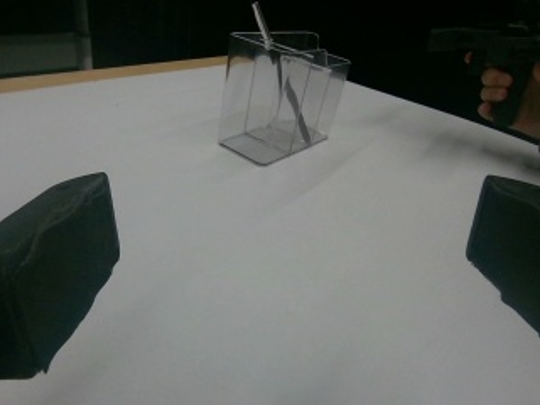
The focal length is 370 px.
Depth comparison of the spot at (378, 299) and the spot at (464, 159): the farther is the spot at (464, 159).
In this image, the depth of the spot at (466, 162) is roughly 17.3 inches.
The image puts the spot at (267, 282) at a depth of 8.6 inches.
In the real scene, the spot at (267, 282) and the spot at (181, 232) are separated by 2.7 inches, point to point.
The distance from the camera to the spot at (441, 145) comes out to 18.5 inches.
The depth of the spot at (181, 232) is 9.6 inches.
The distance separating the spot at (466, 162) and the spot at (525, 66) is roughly 4.7 inches.
